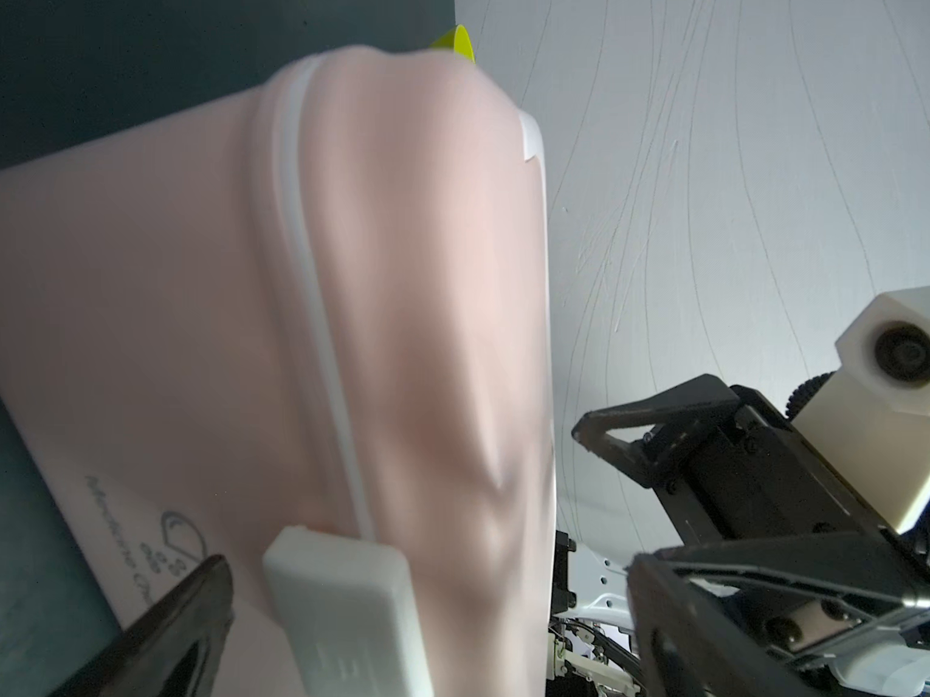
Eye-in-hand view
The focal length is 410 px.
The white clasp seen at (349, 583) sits 1.9 cm from the gripper's fingertips.
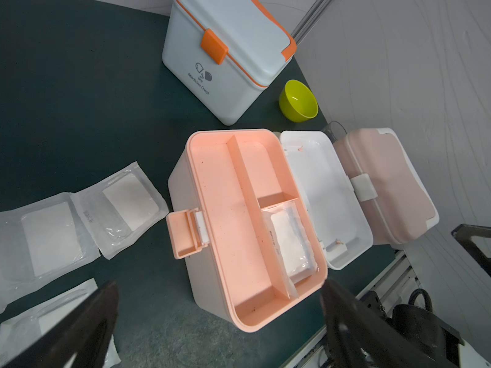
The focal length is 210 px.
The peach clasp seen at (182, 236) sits 13.6 cm from the gripper's fingertips.
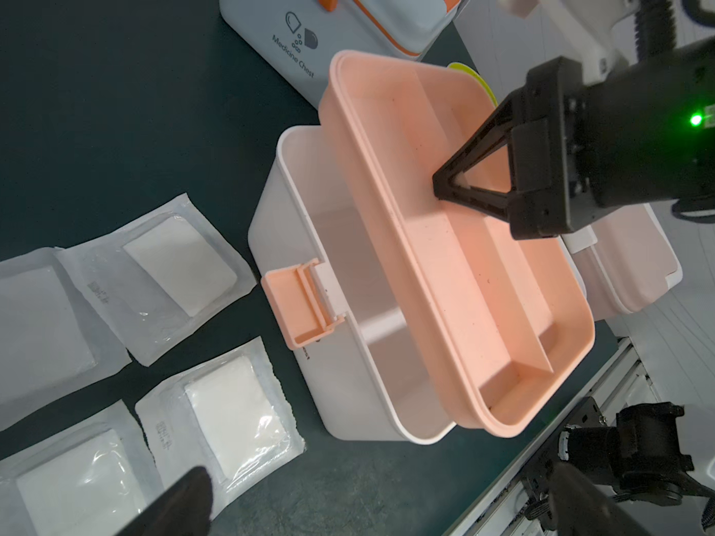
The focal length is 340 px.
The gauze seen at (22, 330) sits 27.1 cm from the gripper's fingertips.
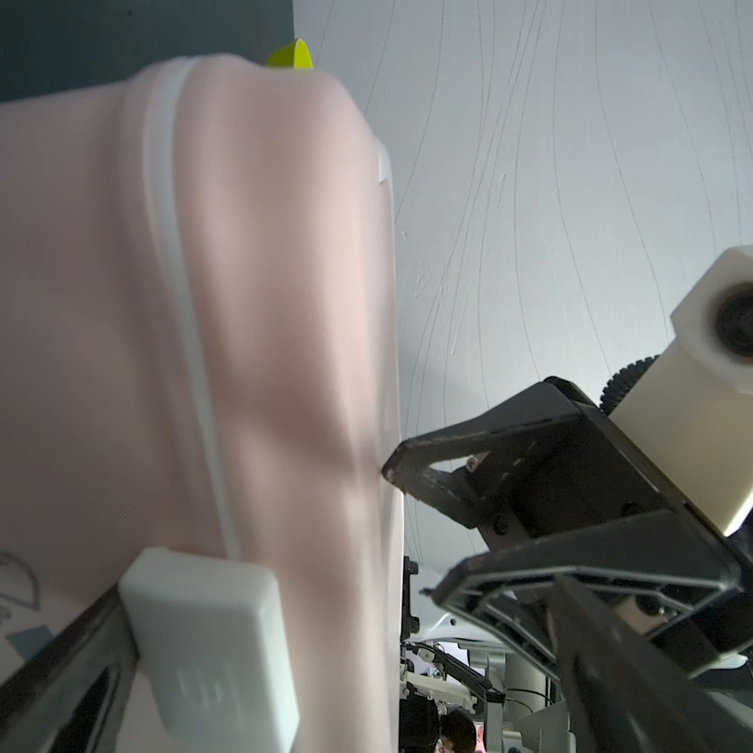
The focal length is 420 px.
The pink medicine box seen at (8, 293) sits 8.9 cm from the gripper's fingertips.
